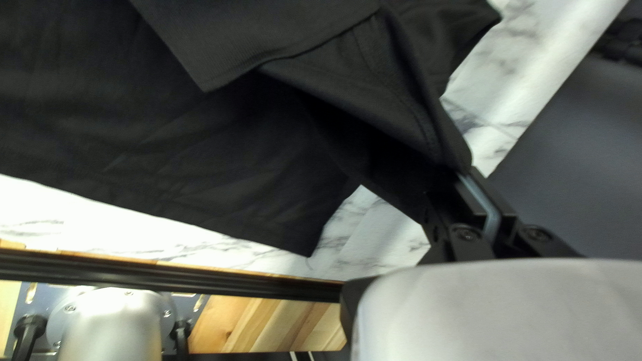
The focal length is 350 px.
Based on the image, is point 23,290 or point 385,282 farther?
point 23,290

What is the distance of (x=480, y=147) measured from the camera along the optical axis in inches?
17.66

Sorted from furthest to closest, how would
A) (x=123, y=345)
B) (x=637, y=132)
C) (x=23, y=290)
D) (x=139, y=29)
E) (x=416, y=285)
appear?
(x=637, y=132)
(x=23, y=290)
(x=123, y=345)
(x=139, y=29)
(x=416, y=285)

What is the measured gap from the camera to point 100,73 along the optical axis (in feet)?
0.850

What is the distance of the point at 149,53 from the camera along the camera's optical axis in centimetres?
26.2

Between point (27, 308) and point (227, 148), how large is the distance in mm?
263

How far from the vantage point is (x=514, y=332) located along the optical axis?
2.55 inches

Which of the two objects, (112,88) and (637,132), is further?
(637,132)

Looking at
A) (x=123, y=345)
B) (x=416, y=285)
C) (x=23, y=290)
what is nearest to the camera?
(x=416, y=285)

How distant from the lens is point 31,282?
1.066 feet

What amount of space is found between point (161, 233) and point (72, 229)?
0.075 m

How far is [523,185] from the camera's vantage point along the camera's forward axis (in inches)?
18.85

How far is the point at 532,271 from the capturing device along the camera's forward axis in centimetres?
7.8

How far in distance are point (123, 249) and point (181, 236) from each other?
0.182 feet

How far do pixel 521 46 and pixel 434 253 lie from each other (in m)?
0.366

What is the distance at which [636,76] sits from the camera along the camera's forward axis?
1.288 ft

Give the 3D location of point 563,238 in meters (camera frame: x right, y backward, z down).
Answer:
(0.311, -0.433, 0.069)

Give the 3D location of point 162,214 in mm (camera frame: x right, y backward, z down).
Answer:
(-144, -341, 30)

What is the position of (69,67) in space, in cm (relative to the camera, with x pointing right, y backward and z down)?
(-17.1, -25.0, -8.2)

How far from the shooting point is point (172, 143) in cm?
30.7

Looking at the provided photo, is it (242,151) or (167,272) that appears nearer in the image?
(242,151)

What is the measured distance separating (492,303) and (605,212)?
0.445 metres

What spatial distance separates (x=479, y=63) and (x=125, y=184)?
37.2 centimetres
